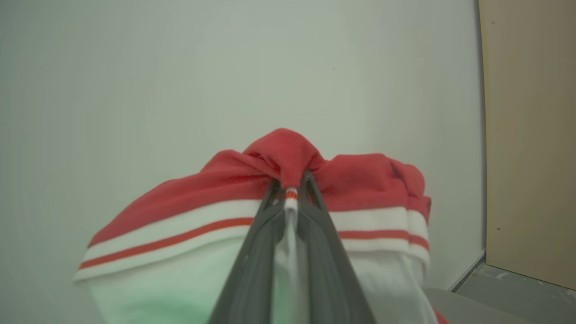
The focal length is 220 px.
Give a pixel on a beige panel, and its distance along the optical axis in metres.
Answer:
(526, 135), 0.742 metres

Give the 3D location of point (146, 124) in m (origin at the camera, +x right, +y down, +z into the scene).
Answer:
(-0.234, -0.076, 0.348)

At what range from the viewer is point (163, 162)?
0.360 meters

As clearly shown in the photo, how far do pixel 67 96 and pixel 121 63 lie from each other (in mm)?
90

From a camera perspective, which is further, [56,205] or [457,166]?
[457,166]

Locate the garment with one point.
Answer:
[250,213]

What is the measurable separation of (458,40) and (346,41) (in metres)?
0.531

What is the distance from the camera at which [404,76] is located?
624 millimetres

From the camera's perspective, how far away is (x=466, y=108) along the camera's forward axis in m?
0.808

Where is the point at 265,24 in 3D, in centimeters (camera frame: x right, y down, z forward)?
(-4.7, -29.2, 42.3)

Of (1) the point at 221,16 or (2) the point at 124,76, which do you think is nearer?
(2) the point at 124,76

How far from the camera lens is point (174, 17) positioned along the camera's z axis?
349mm

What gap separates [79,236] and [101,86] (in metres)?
0.227

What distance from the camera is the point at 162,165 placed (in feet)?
1.179

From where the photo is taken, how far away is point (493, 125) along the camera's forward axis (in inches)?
32.81

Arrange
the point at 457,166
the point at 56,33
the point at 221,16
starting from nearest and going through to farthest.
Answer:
the point at 56,33 → the point at 221,16 → the point at 457,166

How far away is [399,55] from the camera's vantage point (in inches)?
23.81

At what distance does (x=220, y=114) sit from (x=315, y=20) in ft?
0.990

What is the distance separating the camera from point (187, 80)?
0.376 metres
